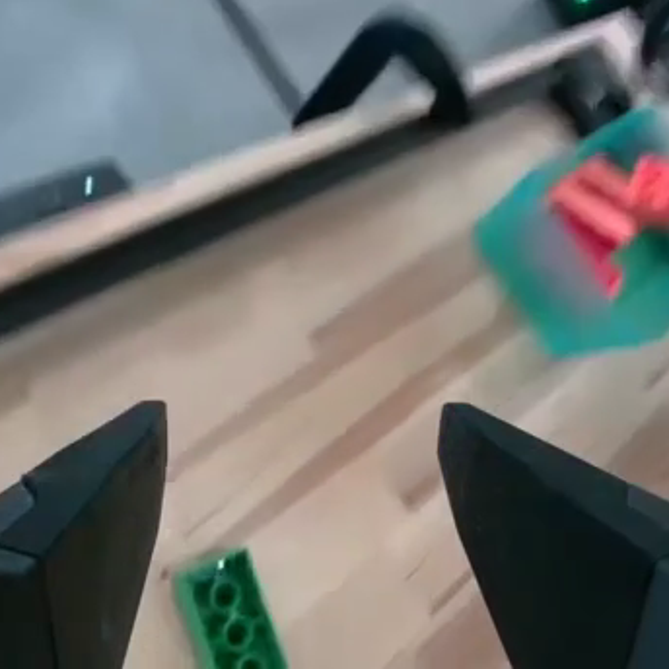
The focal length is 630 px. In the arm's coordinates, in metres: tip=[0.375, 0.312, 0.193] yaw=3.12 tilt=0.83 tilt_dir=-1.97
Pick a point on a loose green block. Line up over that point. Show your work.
Loose green block: pixel (232, 621)
Going straight down, the gripper lands at: (117, 534)
Offset right in the image ≈ 0.050 m
Offset up in the image ≈ -0.036 m
Image right, in the arm's axes = (cos(yaw), sin(yaw)) = (cos(3.12), sin(3.12)) = (-1.000, 0.022)
Image up, in the arm's axes = (-sin(yaw), cos(yaw)) = (-0.022, -1.000)
Move = offset right × image right + offset up × image up = 0.050 × (-1.000, 0.022) + (-0.036) × (-0.022, -1.000) = (-0.049, 0.037) m
Target = tip + move = (0.375, 0.312) + (-0.049, 0.037) = (0.326, 0.349) m
Distance to move = √((-0.049)² + 0.037²) = 0.061 m
Already lined up (within 0.02 m)? 0.061 ≥ 0.02, so no
